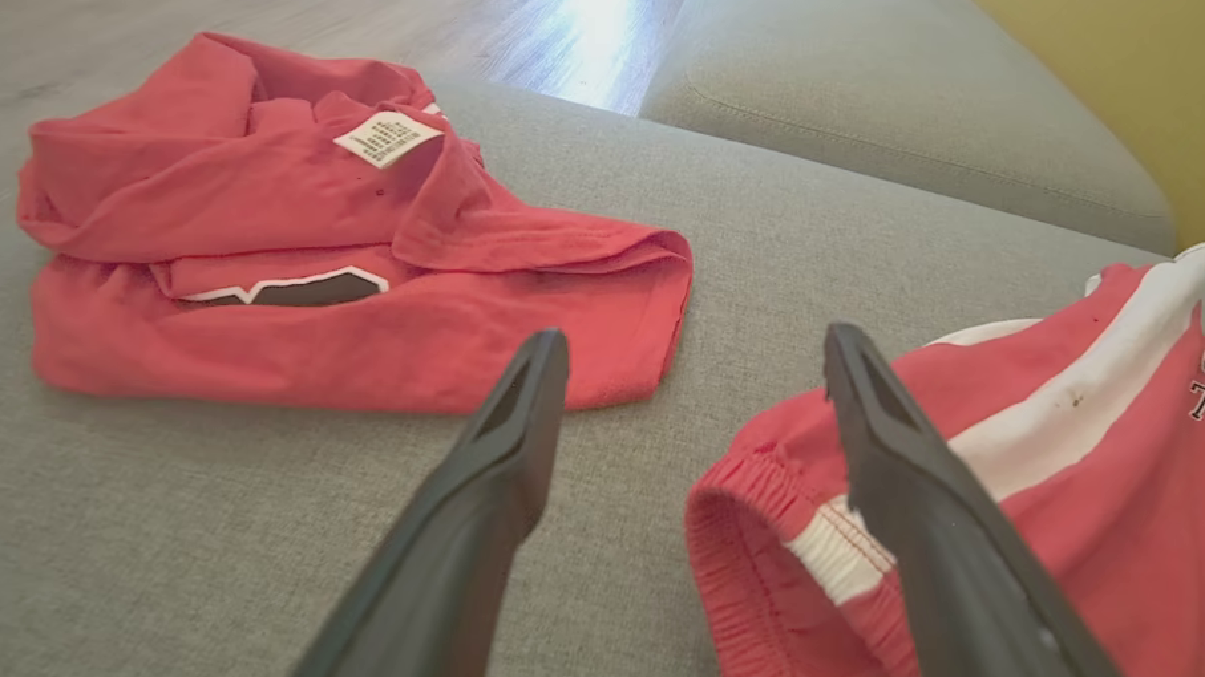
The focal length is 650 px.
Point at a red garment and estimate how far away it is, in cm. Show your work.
Position in the image: (198, 197)
Edge pixels: (19, 206), (686, 245)
Span in pixels = √((686 − 19)² + (245 − 206)²) = 668 px
True span ≈ 24.4 cm
Distance = focal length × true span / span in pixels = 650 × 24.4 / 668 = 23.7 cm
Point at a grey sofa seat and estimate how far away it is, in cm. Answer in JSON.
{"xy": [104, 548], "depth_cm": 16.7}
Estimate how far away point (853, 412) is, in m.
0.089
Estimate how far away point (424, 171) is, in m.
0.244
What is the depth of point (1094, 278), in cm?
38.2
